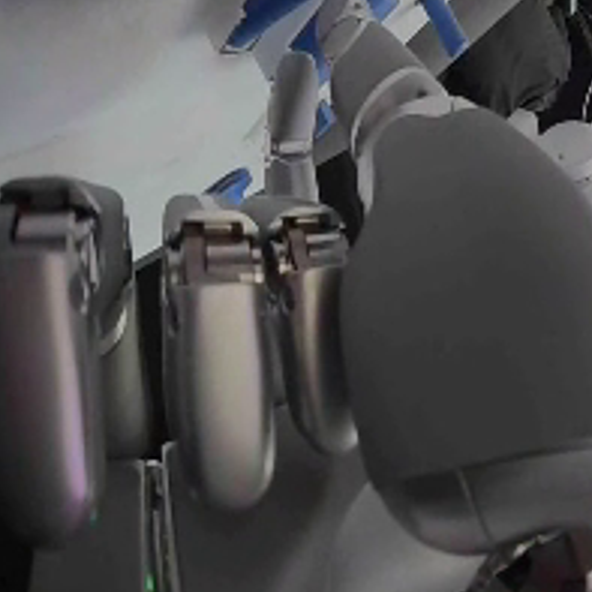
Nearer to camera: the spot at pixel (130, 28), or the spot at pixel (515, 76)? Tell me briefly. Answer: The spot at pixel (130, 28) is closer.
Is the camera closer to the spot at pixel (181, 82) than to the spot at pixel (265, 10)? (Y/N) Answer: N.
Is the spot at pixel (43, 121) less than 6 centimeters from the camera? (Y/N) Answer: N.
Depth of the spot at pixel (55, 151) from the viewer? No need to be exact. Tell me briefly. Answer: 14 centimeters from the camera.
How far is the spot at pixel (265, 10) from the spot at pixel (130, 28)? No need to be exact. Tell me briefly. Answer: It comes to 5 centimeters.
Please report the distance between the lens and the spot at pixel (25, 166). No need to be exact. Tell me briefly. Answer: Looks like 13 centimeters.
